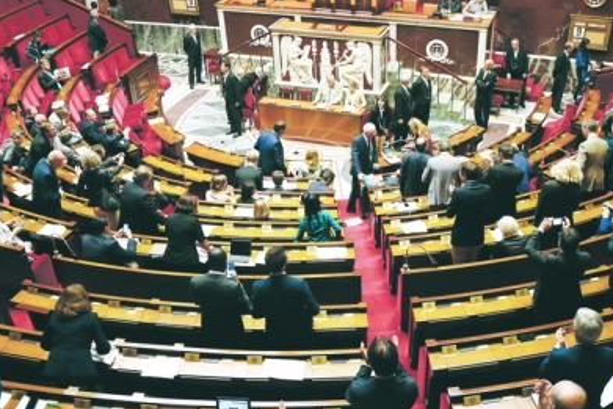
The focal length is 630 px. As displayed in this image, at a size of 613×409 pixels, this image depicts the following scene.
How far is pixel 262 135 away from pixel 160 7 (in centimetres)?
888

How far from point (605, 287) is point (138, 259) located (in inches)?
156

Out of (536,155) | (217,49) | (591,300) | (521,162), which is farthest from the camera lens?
(217,49)

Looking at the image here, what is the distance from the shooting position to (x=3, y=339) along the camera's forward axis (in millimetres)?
4608

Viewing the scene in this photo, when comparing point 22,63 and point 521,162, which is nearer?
point 521,162

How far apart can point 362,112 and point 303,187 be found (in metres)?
3.15

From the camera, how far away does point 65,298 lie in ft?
13.1

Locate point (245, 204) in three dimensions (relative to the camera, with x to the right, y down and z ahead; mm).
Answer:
(-646, 2, 6799)

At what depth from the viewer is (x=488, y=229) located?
19.8ft

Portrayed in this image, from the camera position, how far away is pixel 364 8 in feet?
41.0

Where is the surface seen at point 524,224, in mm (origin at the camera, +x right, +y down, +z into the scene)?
(2135, 199, 6089)

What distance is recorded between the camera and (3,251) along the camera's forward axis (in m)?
5.46

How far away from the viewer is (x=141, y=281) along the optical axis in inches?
211

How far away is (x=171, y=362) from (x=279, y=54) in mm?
8671

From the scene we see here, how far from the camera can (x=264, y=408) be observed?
13.0 ft

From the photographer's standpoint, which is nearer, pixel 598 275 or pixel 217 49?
pixel 598 275

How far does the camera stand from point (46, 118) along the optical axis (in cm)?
884

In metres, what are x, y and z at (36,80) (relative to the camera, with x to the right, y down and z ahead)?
(-4.43, -2.03, 10.80)

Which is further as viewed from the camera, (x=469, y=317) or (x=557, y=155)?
(x=557, y=155)

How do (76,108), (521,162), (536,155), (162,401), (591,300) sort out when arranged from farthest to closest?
1. (76,108)
2. (536,155)
3. (521,162)
4. (591,300)
5. (162,401)

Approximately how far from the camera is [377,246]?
23.0 feet

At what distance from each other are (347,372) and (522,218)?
303cm

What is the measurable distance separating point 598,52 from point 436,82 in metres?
3.43
